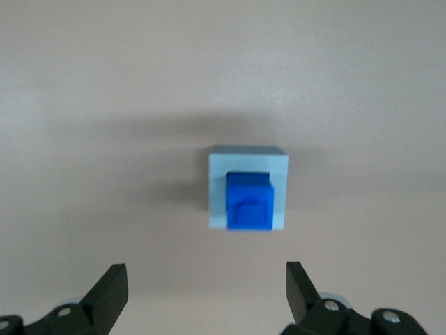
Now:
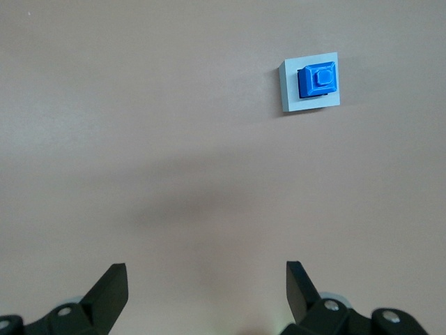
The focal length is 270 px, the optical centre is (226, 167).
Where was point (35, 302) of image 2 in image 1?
out of view
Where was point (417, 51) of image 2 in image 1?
[402, 154]
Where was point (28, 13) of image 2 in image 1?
out of view
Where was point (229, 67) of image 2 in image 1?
[145, 134]
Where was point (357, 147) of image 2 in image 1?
[307, 263]
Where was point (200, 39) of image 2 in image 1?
[106, 90]
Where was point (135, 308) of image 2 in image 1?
out of view
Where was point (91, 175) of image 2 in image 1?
out of view
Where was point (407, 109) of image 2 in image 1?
[378, 224]
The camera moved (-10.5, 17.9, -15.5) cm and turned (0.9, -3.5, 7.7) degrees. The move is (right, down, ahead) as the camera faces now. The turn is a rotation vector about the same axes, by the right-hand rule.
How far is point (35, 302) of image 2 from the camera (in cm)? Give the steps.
Same point in image 1: out of view, so can't triangulate
Depth by eye ~ 69.2 cm
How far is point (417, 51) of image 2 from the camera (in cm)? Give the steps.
Same point in image 1: (402, 154)
Lens distortion: small
Without the rotation = (402, 154) rotated by (-0.9, 3.5, -7.7) degrees = (423, 132)
Parallax in y = 132 - 51 = 81 px
Pixels from centre = 132 - 167 = -35 px
Depth = (focal length * move down - pixels from centre * move ahead) / parallax = (270 * 17.9 - (-35) * (-15.5)) / 81 = (4833 - 542.5) / 81 = 4290.5 / 81 = 53.0 cm
